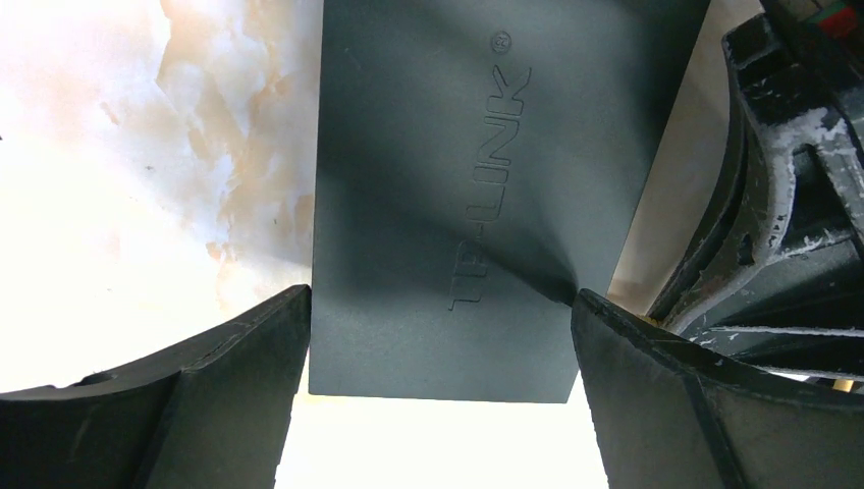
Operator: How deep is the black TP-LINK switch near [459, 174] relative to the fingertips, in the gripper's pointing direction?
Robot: Something like 1.7 cm.
